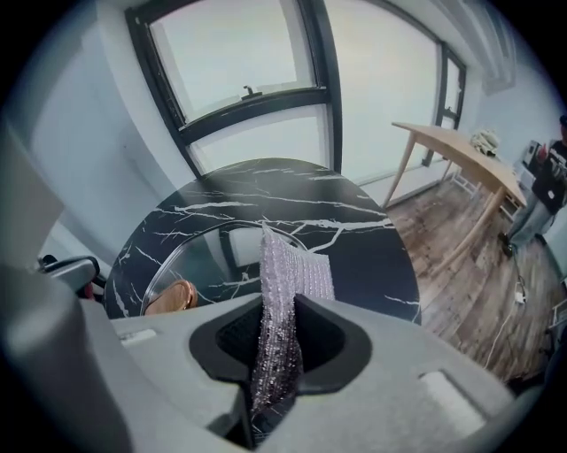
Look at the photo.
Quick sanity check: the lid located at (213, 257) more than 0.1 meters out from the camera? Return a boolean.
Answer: True
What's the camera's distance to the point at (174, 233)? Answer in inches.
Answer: 10.6 inches.
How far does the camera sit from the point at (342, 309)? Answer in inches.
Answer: 2.7 inches.
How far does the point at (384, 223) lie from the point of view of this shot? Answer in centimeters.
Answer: 17.6 centimeters.
